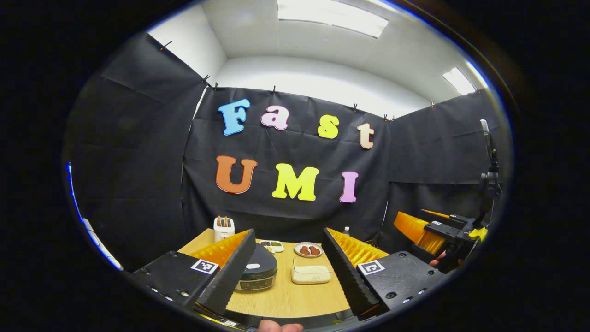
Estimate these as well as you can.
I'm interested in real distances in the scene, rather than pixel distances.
How far would I have to move to get from pixel x=316, y=107 to pixel x=383, y=219 in a straight line?
approximately 129.4 cm
the depth at pixel x=379, y=218?
approximately 103.5 cm
Seen from the camera, which is farther off, pixel x=383, y=219 or pixel x=372, y=90?
pixel x=372, y=90
Depth of pixel x=250, y=174 from the viewer?
approximately 111.9 cm
